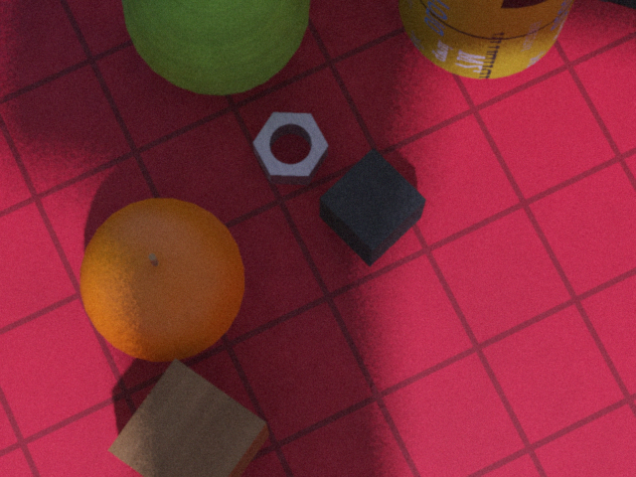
Input: The nut at (285, 127) and point (158, 448): distance? Answer in m. A rough figure will do.
Output: 0.14
Input: what is distance of the nut at (285, 127) to the camera
Answer in m. A rough figure will do.
Output: 0.60
Input: Point (297, 243) is how far from the block at (372, 207)? Answer in m. A rough figure will do.
Output: 0.04
Input: What's the camera depth reading for the block at (372, 207)? Answer in m. A rough figure will do.
Output: 0.58
Input: What distance separates point (285, 397) from the camera? Answer in m. A rough figure will do.
Output: 0.59
